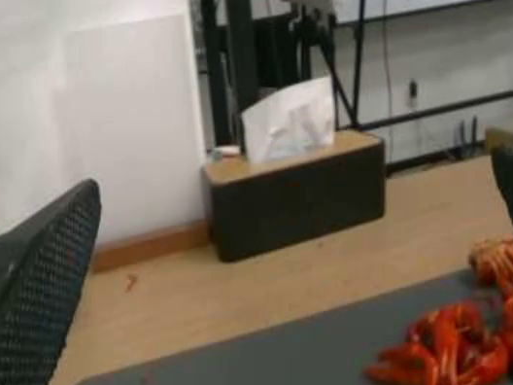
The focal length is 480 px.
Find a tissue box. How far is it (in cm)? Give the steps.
Position in the image: (268, 206)
Edge pixels: (208, 215), (384, 173)
Size in the image = √((384 − 208)² + (215 − 173)²) = 181 px
Physical size ≈ 22.8 cm
Depth = focal length × physical size ÷ size in the image = 480 × 22.8 ÷ 181 = 60.5 cm
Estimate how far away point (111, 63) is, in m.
0.584
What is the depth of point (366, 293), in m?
0.528
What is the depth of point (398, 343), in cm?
44.4
